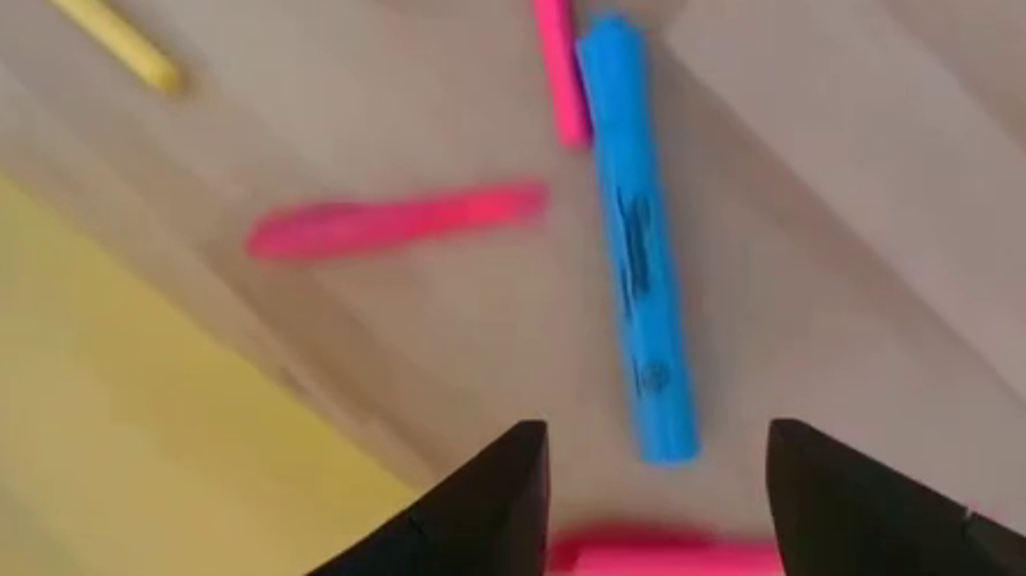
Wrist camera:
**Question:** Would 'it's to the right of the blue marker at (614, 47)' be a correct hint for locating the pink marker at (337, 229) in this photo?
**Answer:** no

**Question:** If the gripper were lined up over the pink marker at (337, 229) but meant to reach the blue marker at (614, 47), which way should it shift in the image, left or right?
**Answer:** right

